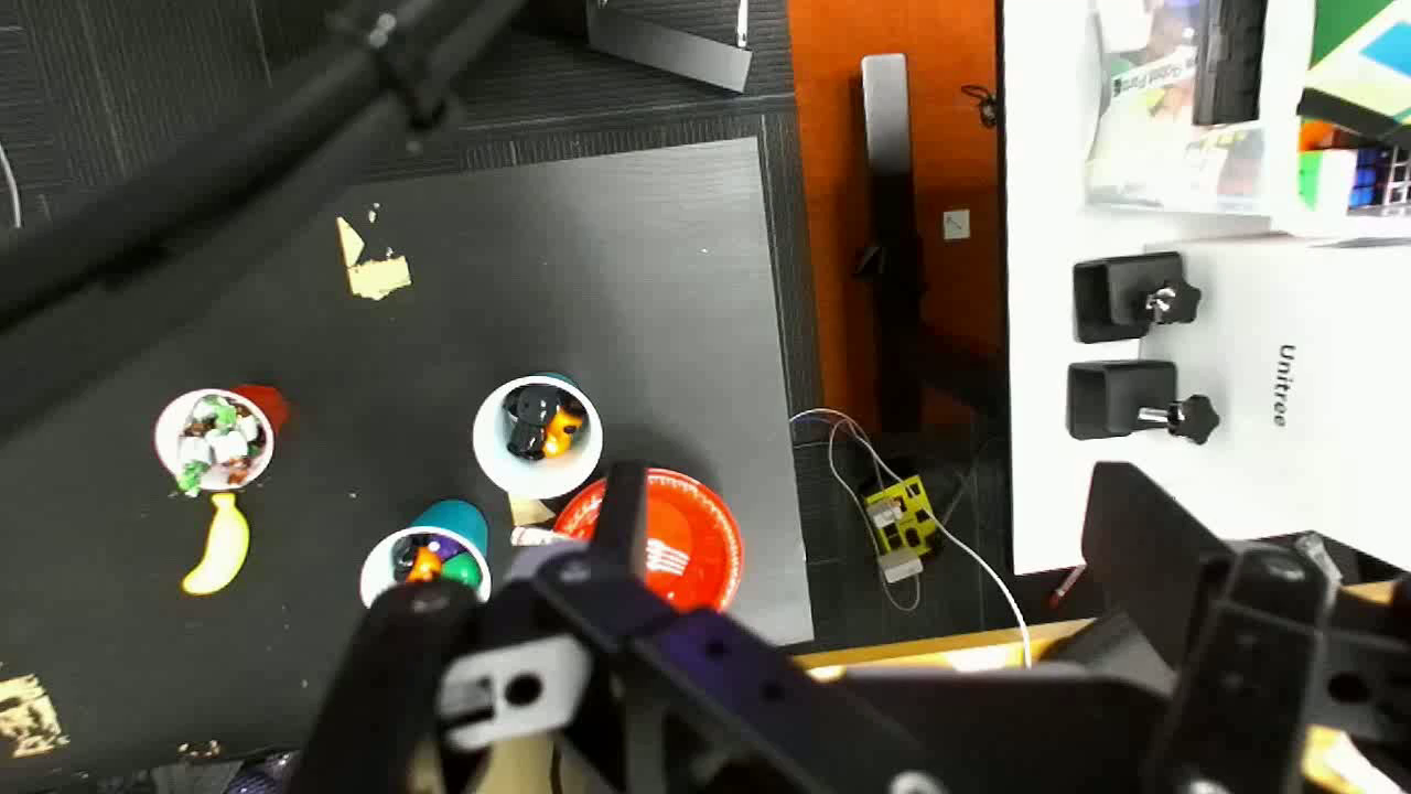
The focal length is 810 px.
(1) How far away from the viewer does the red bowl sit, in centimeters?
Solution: 78.5 centimeters
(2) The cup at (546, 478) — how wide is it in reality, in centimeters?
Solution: 10.5 centimeters
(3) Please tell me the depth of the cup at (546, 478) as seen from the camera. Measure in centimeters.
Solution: 66.2 centimeters
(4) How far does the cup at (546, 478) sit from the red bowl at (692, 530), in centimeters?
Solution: 18.1 centimeters
